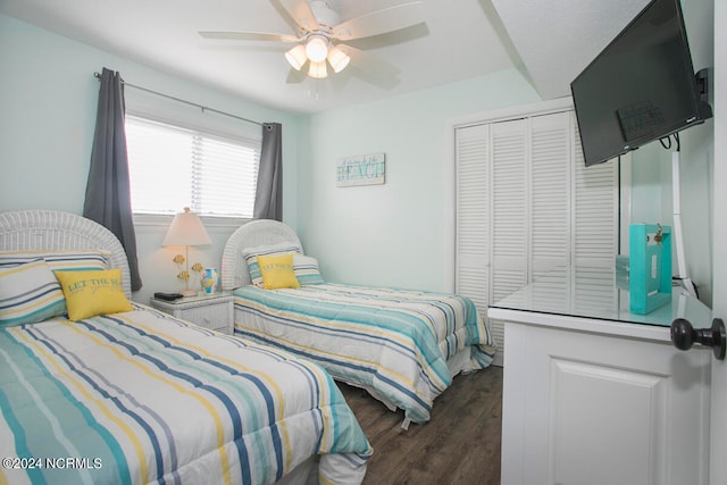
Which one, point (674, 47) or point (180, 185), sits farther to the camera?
point (180, 185)

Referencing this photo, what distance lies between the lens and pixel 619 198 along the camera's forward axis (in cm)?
267

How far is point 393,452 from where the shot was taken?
1.93m

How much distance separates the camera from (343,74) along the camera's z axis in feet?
10.7

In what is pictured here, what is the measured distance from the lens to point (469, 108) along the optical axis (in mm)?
3311

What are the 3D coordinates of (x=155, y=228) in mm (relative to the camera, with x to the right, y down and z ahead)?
(-1881, -123, 3221)

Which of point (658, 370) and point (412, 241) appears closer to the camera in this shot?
point (658, 370)

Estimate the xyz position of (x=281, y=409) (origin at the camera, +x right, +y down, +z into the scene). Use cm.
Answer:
(-30, 60, 128)

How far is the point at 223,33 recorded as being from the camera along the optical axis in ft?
6.51

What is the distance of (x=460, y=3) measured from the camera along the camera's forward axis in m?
2.21

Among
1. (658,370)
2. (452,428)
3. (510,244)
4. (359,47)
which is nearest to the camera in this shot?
(658,370)

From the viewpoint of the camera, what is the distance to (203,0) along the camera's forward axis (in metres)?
2.21

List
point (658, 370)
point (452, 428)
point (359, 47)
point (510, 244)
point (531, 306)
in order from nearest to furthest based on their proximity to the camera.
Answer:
point (658, 370), point (531, 306), point (452, 428), point (359, 47), point (510, 244)

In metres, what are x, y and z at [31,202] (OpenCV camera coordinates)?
(-2.38, -0.29, 2.56)

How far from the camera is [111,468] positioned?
888 mm

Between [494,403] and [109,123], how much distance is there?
11.8ft

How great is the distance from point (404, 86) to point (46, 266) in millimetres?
3185

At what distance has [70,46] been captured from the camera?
2.71m

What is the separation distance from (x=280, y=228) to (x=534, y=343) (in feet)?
11.2

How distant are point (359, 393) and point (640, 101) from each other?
236 centimetres

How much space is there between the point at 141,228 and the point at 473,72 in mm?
3232

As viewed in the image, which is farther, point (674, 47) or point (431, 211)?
point (431, 211)

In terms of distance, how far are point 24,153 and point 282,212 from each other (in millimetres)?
2295
